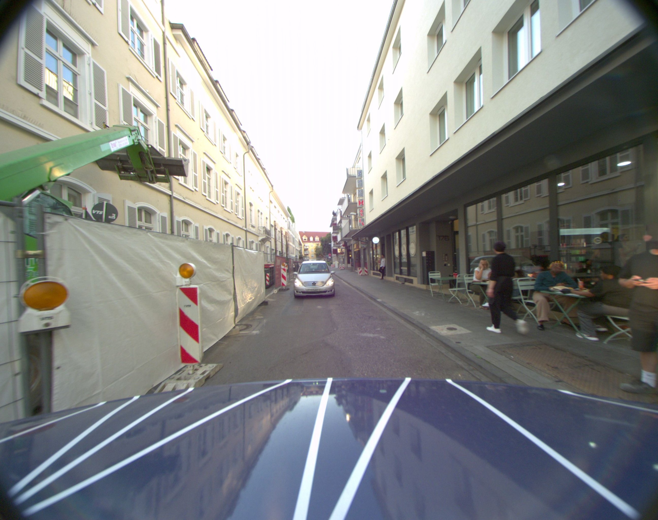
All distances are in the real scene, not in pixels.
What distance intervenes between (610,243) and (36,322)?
34.6ft

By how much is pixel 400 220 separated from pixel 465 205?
15.0 ft

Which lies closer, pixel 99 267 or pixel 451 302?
pixel 99 267

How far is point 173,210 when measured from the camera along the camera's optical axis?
11072 mm

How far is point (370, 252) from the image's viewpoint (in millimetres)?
21095

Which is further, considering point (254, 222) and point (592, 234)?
point (254, 222)

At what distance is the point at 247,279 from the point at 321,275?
14.6 feet

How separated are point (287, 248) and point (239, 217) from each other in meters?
33.8

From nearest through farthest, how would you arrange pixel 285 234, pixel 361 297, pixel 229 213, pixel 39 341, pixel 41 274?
pixel 39 341 < pixel 41 274 < pixel 361 297 < pixel 229 213 < pixel 285 234

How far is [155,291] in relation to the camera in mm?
2742

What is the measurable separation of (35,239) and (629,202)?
69.1ft

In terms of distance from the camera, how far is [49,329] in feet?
5.37

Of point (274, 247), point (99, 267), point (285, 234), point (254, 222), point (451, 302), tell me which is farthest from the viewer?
point (285, 234)

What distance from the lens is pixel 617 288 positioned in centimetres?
242

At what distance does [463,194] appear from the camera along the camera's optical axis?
288 inches

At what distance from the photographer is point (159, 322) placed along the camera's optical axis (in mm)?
2799

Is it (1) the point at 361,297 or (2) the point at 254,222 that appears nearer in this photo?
(1) the point at 361,297

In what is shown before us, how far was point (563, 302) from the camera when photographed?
395cm

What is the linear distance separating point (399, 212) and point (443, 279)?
366 cm

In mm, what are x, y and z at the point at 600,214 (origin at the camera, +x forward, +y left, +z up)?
(7952, -9299, 1662)

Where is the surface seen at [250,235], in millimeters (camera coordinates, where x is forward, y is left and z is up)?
(23889, 8217, 2802)

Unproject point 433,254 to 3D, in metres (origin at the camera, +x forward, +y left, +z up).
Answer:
(10.53, -4.69, 0.37)

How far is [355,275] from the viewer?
23.6 m
